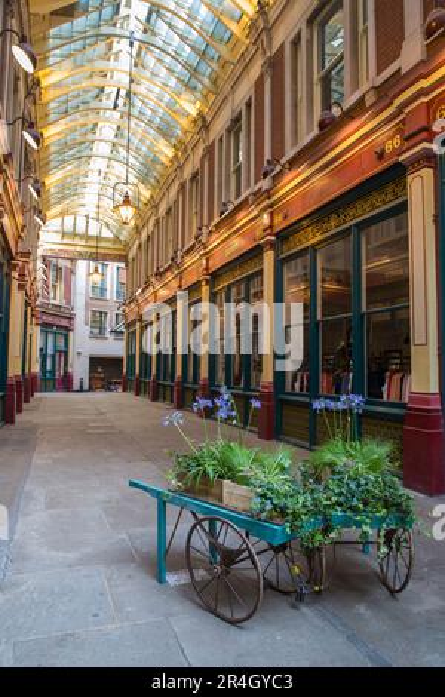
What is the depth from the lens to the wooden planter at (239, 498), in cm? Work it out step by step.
Opposite edges: (223, 480), (249, 511)
Physical span parallel to the image plane: about 24.6 cm
Apparent span = sqrt((249 - 223)^2 + (511 - 480)^2) = 40 px
Focal length: about 490 px
Distance = focal length * physical span / apparent span = 490 * 24.6 / 40 = 301.4 cm
